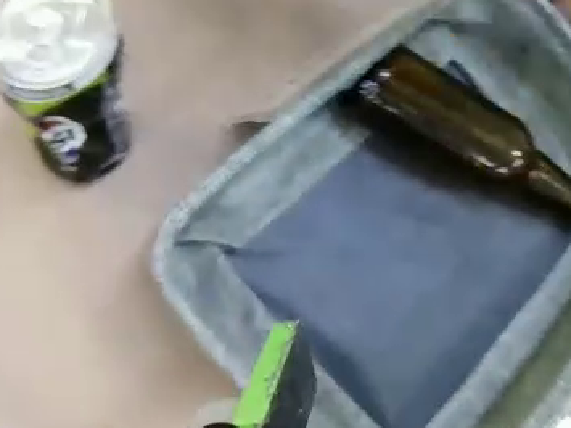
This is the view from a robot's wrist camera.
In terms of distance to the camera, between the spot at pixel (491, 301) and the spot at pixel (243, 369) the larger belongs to the spot at pixel (491, 301).
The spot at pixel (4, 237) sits 0.316m from the camera.
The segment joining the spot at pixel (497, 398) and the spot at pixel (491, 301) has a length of 0.064m.
